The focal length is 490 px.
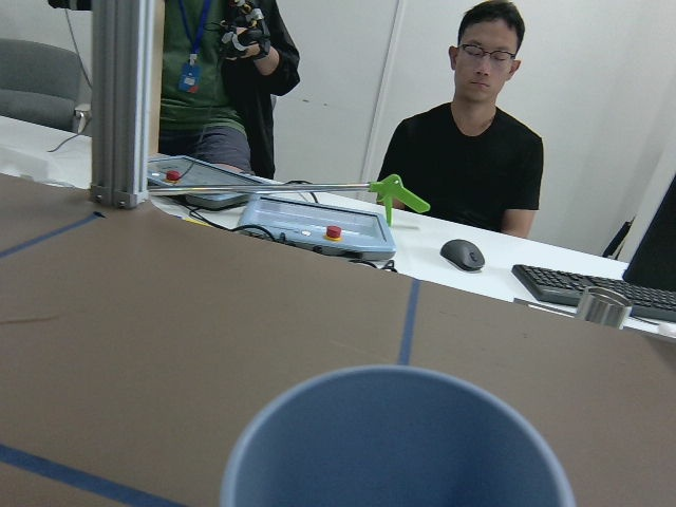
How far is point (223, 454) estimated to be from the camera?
0.299 m

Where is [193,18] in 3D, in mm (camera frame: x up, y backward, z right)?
(725, -1515, -451)

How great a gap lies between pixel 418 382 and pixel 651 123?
8.434 ft

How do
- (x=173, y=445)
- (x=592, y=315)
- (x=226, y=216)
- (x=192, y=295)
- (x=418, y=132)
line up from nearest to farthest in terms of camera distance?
(x=173, y=445) → (x=192, y=295) → (x=592, y=315) → (x=226, y=216) → (x=418, y=132)

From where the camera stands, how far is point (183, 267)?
1.702ft

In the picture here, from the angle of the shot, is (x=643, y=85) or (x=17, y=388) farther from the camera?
(x=643, y=85)

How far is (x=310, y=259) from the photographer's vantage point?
60.7 cm

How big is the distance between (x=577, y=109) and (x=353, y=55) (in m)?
1.081

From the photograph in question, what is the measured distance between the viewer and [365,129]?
2440 mm

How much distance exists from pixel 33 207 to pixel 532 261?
0.957 meters

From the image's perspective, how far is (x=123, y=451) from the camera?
0.286 m

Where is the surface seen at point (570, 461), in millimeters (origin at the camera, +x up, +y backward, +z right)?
(-152, -355, 169)

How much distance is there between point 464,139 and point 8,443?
133.7cm

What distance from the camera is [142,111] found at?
1.948 feet

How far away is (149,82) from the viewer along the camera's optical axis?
595mm

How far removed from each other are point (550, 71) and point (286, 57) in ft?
4.260

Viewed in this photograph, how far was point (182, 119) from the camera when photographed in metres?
1.516

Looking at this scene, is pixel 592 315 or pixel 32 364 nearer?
pixel 32 364

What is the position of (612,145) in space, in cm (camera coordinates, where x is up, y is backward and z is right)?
(50.4, -230.3, 128.8)

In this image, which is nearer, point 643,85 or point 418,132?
point 418,132

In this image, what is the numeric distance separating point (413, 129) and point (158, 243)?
1064 millimetres

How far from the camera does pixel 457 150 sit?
1414mm

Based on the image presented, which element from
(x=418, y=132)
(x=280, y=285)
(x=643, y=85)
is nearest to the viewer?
(x=280, y=285)
